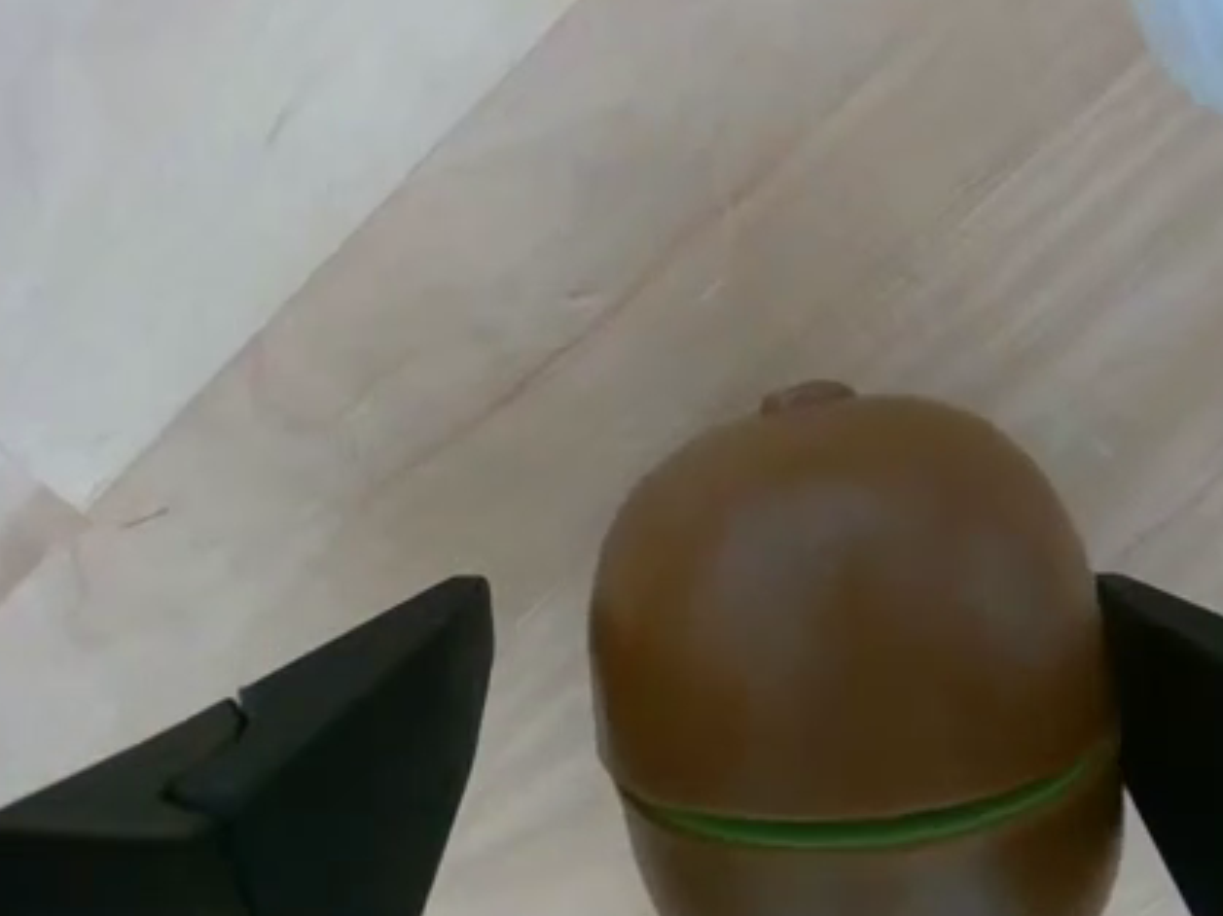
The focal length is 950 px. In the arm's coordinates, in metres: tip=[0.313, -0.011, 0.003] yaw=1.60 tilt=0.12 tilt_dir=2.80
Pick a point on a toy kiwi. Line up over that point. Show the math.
Toy kiwi: pixel (859, 704)
Going straight down, the gripper lands at: (795, 625)
Gap right in the picture ≈ 0.001 m
Gap up in the picture ≈ 0.005 m, after correcting for the viewing angle (in raw pixels, the point is below the landing spot)
Picture right, in the arm's axes = (cos(yaw), sin(yaw)) = (cos(1.60), sin(1.60)) = (-0.029, 1.000)
Picture up, in the arm's axes = (-sin(yaw), cos(yaw)) = (-1.000, -0.029)
Move = gap right * picture right + gap up * picture up = 0.001 * (-0.029, 1.000) + 0.005 * (-1.000, -0.029) = (-0.005, 0.001) m
Target = tip + move = (0.313, -0.011) + (-0.005, 0.001) = (0.308, -0.010) m
Distance to move = sqrt((-0.005)^2 + 0.001^2) = 0.005 m
Already lined up (within 0.02 m)? 0.005 < 0.02, so yes
